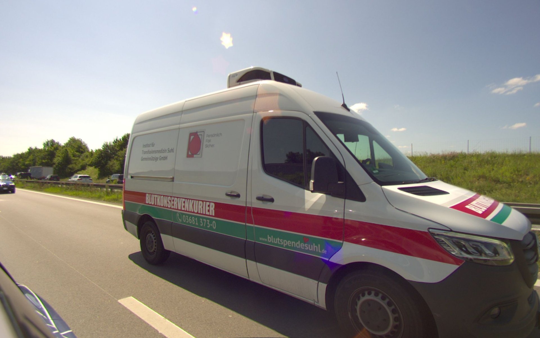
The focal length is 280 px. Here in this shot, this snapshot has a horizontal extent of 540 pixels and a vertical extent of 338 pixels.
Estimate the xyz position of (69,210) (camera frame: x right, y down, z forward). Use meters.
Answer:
(-8.25, 1.72, 11.78)

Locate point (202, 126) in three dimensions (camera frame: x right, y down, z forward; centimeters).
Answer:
(-105, -67, 465)

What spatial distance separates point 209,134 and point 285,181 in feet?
4.83

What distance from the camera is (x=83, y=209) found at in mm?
11874

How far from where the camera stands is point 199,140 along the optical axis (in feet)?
14.5

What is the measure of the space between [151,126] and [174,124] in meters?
0.61

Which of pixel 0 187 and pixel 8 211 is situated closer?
pixel 8 211

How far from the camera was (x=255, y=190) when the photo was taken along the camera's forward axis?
11.5ft

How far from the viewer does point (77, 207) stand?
12.7 meters

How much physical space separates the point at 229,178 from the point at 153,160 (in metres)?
1.68

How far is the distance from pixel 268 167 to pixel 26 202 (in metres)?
17.5

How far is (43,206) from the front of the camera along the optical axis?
13.2 m

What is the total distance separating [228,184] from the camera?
11.7ft

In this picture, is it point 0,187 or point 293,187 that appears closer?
point 293,187

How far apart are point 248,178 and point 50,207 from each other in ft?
44.1

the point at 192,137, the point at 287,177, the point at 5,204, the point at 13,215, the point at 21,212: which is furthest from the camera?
the point at 5,204

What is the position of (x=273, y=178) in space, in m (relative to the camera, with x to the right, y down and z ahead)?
(0.11, 0.16, 4.22)

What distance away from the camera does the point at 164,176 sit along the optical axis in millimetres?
4579

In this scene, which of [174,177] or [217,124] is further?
[217,124]

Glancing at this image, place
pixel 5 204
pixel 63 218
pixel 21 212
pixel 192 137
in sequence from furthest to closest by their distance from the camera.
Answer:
pixel 5 204 > pixel 21 212 > pixel 63 218 > pixel 192 137

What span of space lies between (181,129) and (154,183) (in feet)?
3.02

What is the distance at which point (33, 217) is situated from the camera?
9.91 m

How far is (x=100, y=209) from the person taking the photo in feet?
39.6
